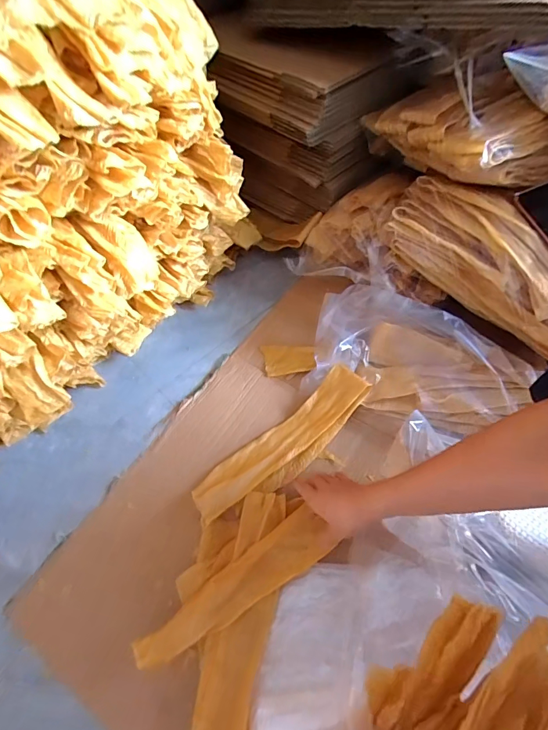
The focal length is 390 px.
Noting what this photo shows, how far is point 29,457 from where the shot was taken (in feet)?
2.26

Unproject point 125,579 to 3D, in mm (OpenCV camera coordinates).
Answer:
(-207, 299, 550)

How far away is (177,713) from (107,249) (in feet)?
2.08

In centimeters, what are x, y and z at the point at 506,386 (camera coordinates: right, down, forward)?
(37.8, 3.4, 64.3)

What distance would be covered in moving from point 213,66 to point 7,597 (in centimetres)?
102.0

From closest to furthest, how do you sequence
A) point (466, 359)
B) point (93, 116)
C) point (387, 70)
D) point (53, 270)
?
point (93, 116) < point (53, 270) < point (466, 359) < point (387, 70)

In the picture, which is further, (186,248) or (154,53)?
(186,248)

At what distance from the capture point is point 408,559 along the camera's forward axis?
458mm

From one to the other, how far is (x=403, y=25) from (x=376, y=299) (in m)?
0.45

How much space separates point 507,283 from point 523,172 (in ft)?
0.63

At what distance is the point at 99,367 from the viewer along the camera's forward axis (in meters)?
0.77

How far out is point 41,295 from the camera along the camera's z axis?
555 millimetres

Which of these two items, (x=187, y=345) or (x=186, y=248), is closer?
(x=186, y=248)

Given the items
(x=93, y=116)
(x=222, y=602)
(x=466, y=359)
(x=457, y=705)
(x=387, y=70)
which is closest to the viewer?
(x=457, y=705)

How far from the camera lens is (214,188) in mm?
725

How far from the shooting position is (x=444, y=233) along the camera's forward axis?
68.0 cm

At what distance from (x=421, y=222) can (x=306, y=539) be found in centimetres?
56.0

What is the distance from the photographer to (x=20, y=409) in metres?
0.62

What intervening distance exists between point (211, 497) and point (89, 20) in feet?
1.97

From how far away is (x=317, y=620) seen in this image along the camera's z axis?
1.729 feet

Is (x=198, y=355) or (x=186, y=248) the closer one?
(x=186, y=248)

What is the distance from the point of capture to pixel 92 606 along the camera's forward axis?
522mm

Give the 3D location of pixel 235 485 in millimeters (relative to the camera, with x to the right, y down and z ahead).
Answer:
(-59, 184, 605)
